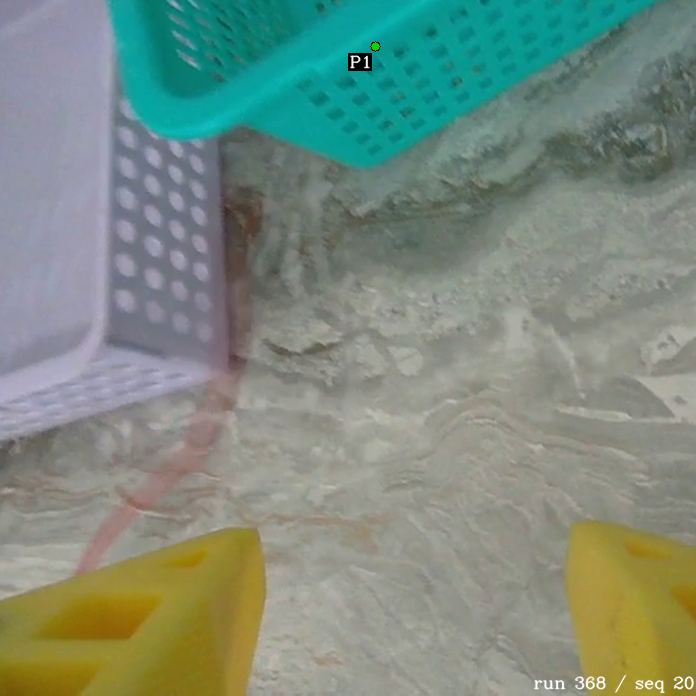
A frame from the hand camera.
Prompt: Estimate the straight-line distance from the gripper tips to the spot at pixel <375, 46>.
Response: 136 millimeters

